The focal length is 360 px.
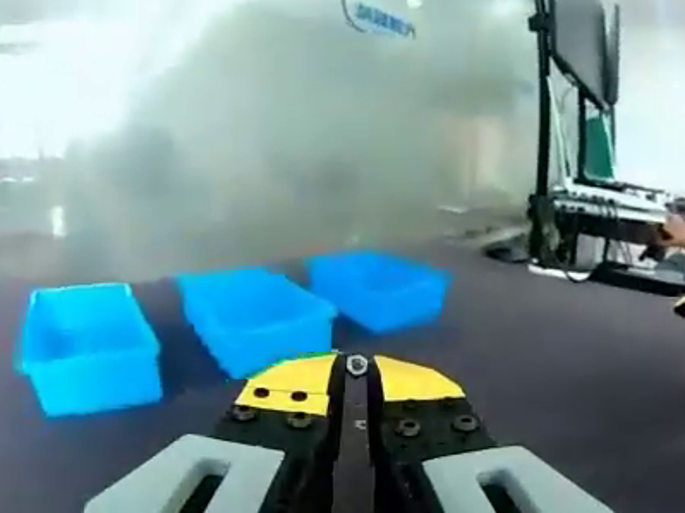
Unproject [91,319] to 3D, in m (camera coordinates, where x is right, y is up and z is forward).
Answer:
(-0.271, -0.080, 0.324)

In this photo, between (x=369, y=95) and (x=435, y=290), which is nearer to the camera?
(x=435, y=290)

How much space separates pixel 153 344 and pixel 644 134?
12.493 feet

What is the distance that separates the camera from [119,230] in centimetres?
47.8

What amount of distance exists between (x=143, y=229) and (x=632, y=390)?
65.1 centimetres

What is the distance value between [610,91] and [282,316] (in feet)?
3.867

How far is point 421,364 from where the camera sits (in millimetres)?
343

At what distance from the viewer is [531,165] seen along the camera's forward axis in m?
1.360

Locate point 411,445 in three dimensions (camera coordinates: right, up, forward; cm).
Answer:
(1.4, -4.0, 6.8)

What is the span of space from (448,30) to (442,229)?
1.880 feet

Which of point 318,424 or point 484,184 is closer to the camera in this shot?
point 318,424

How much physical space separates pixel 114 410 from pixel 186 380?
7.7 cm

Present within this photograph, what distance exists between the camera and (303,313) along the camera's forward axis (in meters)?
0.383

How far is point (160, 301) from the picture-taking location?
452 mm

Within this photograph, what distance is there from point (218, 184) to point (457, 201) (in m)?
0.711

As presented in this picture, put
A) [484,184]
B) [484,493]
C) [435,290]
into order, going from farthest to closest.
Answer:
1. [484,184]
2. [435,290]
3. [484,493]

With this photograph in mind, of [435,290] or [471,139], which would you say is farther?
[471,139]

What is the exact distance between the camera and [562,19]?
498 millimetres

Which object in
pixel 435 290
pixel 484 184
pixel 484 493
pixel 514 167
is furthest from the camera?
pixel 514 167

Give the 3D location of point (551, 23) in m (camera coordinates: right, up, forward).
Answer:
(0.384, 0.413, 0.482)

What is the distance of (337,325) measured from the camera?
16.91 inches

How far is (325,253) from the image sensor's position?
2.455 ft

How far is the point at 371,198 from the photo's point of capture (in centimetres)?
79.5
